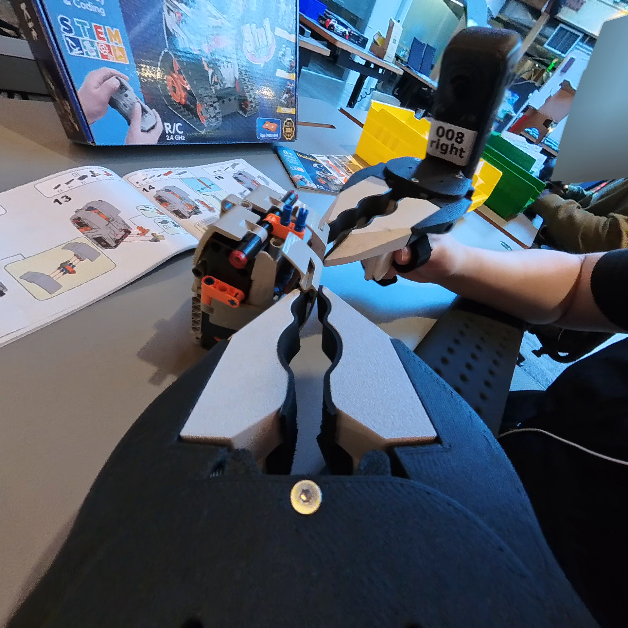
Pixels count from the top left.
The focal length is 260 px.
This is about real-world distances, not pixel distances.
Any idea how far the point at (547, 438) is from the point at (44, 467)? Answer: roughly 36.4 centimeters
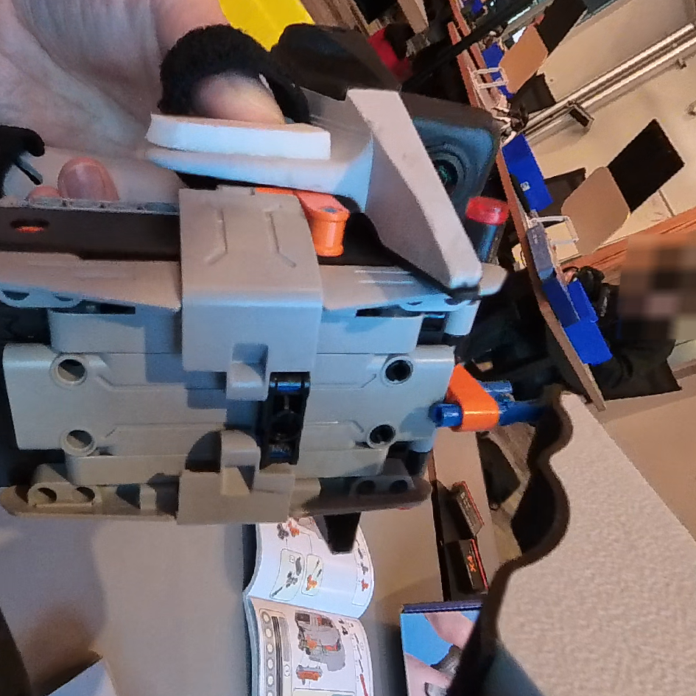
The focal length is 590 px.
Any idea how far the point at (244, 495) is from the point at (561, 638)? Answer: roughly 7.2 centimeters
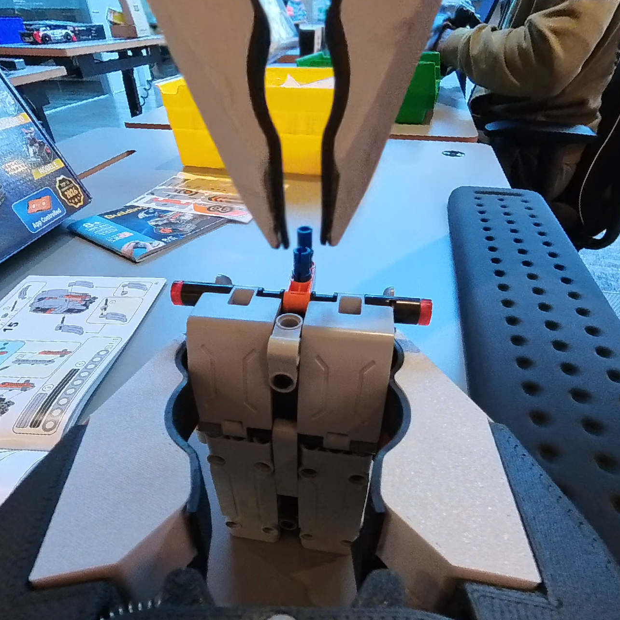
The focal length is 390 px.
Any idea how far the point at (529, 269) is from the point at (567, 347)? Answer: roughly 9.6 centimeters
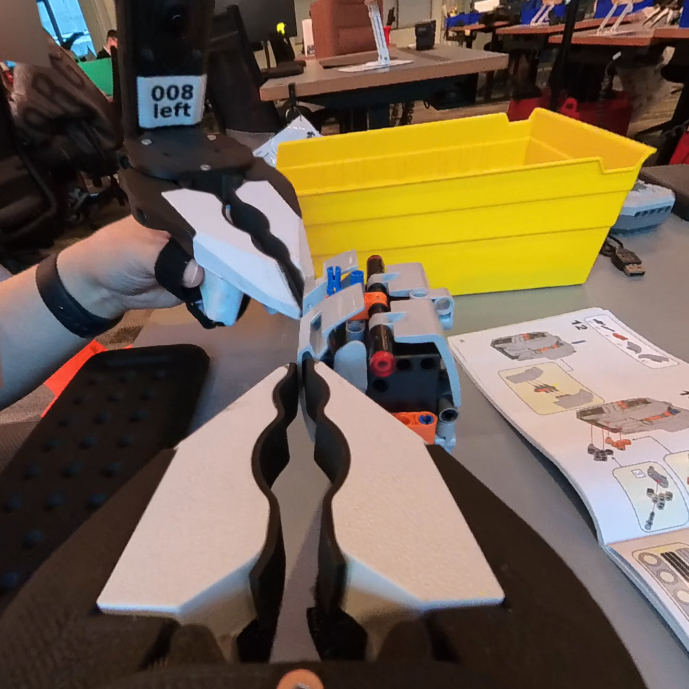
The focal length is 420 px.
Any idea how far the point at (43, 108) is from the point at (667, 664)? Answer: roughly 317.8 centimeters
